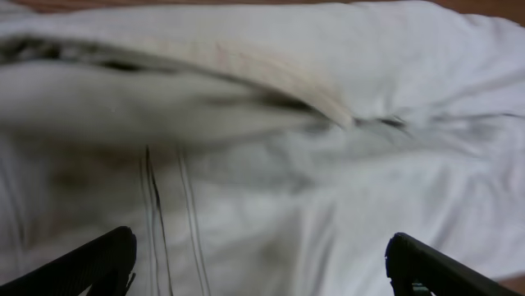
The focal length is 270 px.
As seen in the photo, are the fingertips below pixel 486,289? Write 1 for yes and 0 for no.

0

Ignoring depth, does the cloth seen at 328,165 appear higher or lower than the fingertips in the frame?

higher

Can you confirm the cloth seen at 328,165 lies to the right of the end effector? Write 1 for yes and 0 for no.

1

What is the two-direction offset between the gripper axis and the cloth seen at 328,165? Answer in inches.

right by 2.0, down by 1.2

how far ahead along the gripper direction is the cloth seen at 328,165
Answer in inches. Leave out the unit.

4.3

